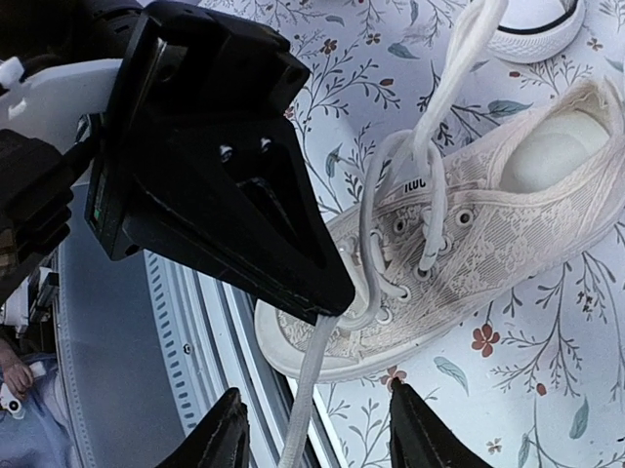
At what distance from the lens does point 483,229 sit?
12.7 cm

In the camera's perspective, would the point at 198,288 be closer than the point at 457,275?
No

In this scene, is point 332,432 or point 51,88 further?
point 332,432

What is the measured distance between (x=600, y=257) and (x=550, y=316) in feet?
0.152

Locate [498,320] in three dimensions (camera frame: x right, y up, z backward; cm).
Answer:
(10.9, -5.2, -17.1)

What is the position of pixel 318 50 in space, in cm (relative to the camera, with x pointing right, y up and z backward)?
(0.5, 17.5, -28.9)

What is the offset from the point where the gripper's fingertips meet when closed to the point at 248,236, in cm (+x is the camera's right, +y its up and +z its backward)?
(-2.0, 5.1, -0.1)

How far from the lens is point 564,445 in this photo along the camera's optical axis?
12.9cm

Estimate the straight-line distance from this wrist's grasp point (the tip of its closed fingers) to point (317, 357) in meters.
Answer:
0.014

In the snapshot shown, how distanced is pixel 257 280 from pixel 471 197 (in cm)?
9.7

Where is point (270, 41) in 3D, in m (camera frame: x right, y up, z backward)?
(-0.015, 0.064, -0.099)

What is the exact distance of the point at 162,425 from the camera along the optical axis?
11.90 inches

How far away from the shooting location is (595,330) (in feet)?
0.450

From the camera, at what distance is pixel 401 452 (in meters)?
0.076

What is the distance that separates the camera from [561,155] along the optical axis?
13.0 cm

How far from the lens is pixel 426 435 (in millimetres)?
63

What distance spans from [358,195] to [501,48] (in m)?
0.145

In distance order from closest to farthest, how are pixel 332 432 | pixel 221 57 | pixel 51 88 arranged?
pixel 51 88 → pixel 221 57 → pixel 332 432

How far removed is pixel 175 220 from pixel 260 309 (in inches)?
4.38

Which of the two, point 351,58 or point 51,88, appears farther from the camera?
point 351,58

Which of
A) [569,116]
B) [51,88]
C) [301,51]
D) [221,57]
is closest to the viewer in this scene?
[51,88]

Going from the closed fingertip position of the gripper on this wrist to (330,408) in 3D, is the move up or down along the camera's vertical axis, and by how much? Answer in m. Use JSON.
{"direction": "down", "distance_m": 0.074}

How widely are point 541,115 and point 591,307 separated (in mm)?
115

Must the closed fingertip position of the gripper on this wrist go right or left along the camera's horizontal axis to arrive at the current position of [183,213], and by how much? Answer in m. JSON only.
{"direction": "left", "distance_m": 0.041}

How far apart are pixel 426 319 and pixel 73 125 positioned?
16.2 centimetres

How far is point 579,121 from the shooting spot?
124 millimetres

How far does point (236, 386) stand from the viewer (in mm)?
260
